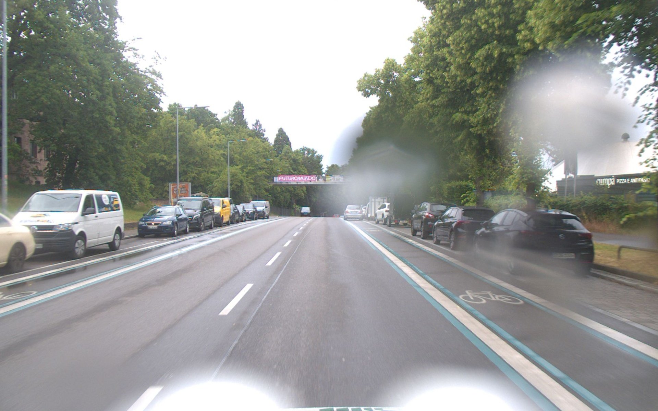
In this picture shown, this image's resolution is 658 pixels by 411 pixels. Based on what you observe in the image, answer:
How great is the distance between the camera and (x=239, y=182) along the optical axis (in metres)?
74.0

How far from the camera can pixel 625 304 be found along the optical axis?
8657 millimetres

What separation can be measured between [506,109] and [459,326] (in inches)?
578

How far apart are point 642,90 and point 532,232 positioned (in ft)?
12.7

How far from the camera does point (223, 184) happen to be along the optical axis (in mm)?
74589

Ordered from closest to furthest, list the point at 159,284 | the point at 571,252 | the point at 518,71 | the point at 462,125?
the point at 159,284, the point at 571,252, the point at 518,71, the point at 462,125

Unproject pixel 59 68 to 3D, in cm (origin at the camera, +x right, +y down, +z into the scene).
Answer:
(-1451, -671, 2917)

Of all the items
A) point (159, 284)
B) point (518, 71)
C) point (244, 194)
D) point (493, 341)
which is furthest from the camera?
point (244, 194)

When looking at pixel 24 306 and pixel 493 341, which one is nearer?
pixel 493 341

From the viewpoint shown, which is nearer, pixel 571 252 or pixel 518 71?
pixel 571 252

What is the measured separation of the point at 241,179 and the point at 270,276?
64090mm

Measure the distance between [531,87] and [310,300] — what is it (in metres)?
14.6

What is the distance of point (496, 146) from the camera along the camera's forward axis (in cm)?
2733

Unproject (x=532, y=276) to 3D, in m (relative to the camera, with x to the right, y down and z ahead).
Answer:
(4.23, 1.52, 11.82)

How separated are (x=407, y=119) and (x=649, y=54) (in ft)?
72.1

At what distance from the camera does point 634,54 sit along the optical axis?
36.7 ft

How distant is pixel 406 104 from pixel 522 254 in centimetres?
2366

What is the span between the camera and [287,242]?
20.6 meters

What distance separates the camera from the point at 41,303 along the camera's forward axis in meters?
8.60

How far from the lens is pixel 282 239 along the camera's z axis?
22.8m

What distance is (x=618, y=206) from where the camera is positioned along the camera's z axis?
22.9m

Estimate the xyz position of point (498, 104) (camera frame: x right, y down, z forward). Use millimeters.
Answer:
(6152, -3470, 20705)

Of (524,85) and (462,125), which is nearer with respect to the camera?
(524,85)
